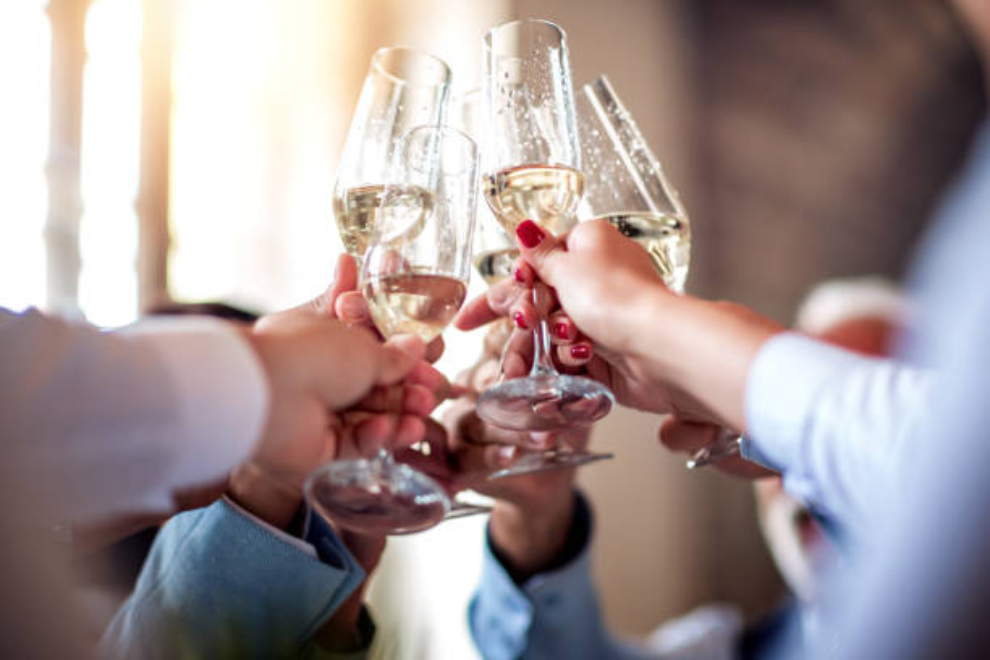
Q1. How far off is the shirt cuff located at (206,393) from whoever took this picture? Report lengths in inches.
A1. Its depth is about 27.2 inches.

